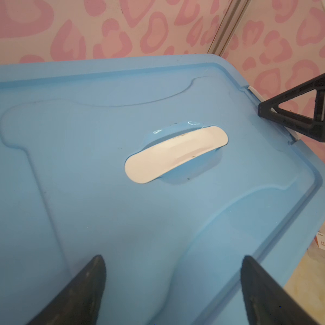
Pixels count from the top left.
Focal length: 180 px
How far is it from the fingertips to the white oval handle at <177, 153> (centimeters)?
8.3cm.
